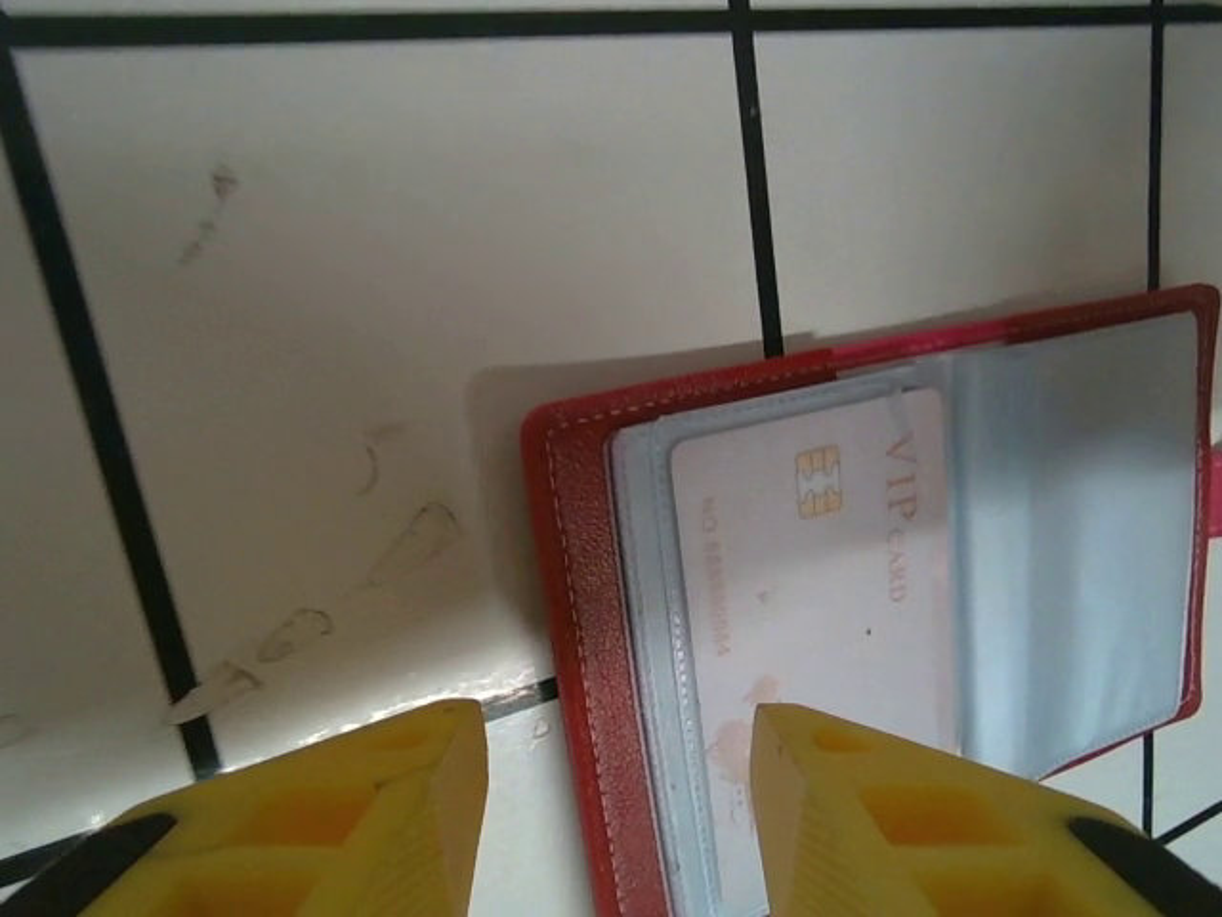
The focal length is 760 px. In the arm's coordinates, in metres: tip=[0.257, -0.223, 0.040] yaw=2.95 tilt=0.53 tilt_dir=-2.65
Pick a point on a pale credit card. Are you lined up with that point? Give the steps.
Pale credit card: at (821, 574)
Spot straight below the gripper: (555, 669)
Gap right in the picture ~ 0.048 m
Gap up in the picture ~ 0.010 m
Picture right, in the arm's axes = (cos(yaw), sin(yaw)) = (cos(2.95), sin(2.95)) = (-0.982, 0.190)
Picture up, in the arm's axes = (-sin(yaw), cos(yaw)) = (-0.190, -0.982)
Move = gap right * picture right + gap up * picture up = 0.048 * (-0.982, 0.190) + 0.010 * (-0.190, -0.982) = (-0.049, -0.001) m
New position = tip + move = (0.257, -0.223) + (-0.049, -0.001) = (0.208, -0.224) m
Distance to move = sqrt((-0.049)**2 + (-0.001)**2) = 0.049 m
Lined up (within 0.02 m)? 0.049 >= 0.02, so no
